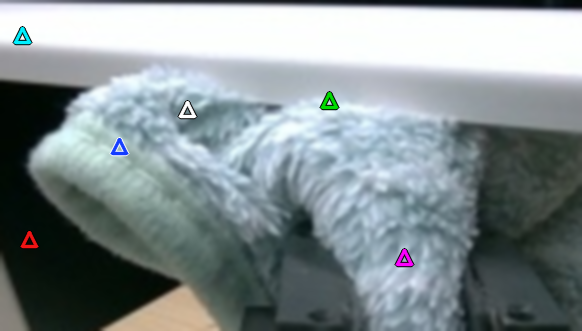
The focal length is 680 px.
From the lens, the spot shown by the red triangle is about 1310mm away.
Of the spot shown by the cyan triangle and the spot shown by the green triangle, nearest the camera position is the spot shown by the green triangle.
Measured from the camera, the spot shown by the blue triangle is 90mm away.
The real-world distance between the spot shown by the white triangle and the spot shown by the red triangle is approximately 1318mm.
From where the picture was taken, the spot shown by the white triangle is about 94mm away.
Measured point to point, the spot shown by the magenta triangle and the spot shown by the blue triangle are 40mm apart.
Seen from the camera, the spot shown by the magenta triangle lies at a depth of 81mm.
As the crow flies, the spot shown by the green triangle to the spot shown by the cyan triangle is 60mm.
